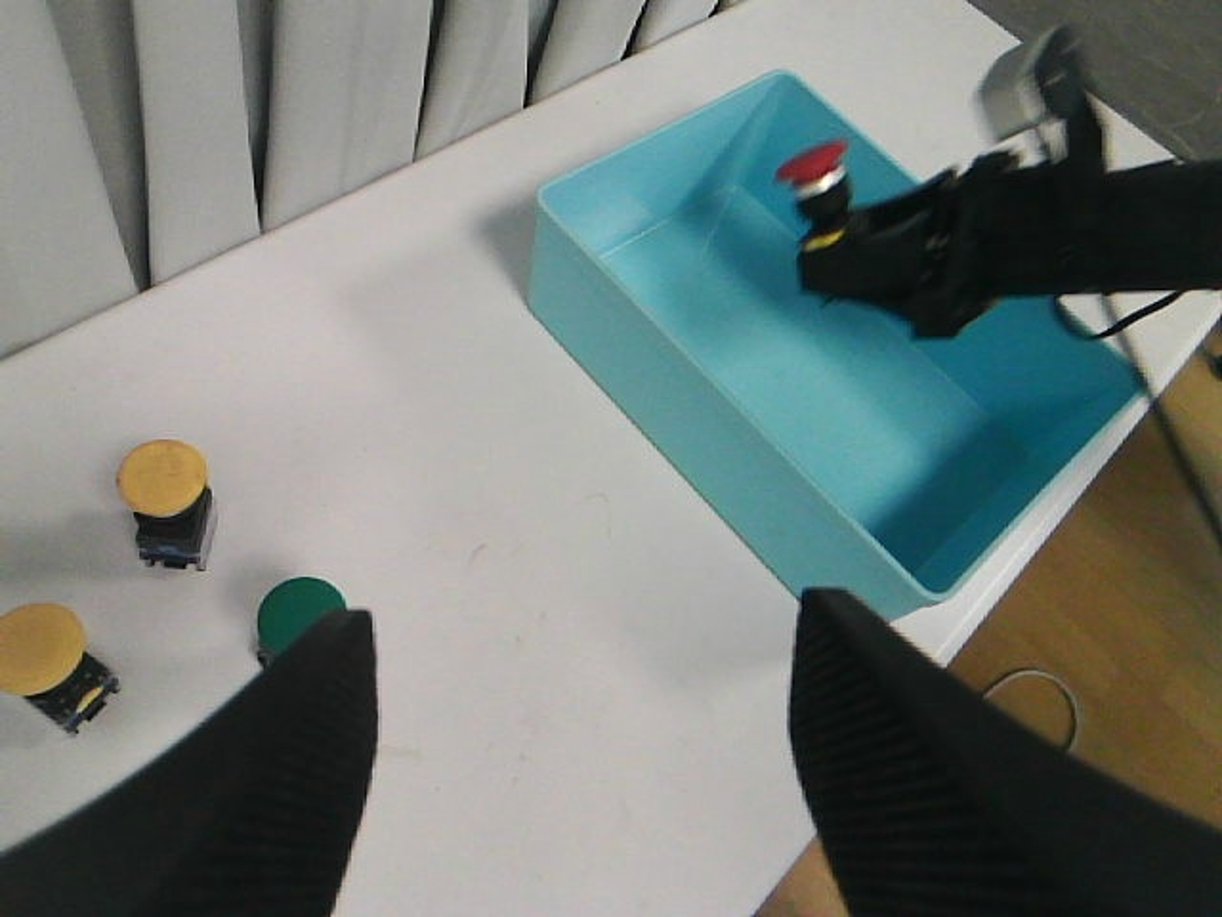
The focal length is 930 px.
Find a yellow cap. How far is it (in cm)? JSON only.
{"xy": [163, 472], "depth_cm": 44.2}
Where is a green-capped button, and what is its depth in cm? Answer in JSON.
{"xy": [298, 600], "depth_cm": 42.9}
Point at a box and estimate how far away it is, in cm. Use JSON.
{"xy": [871, 457], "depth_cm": 62.7}
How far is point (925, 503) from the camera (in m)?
0.621
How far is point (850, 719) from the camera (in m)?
0.097
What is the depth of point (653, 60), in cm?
78.2
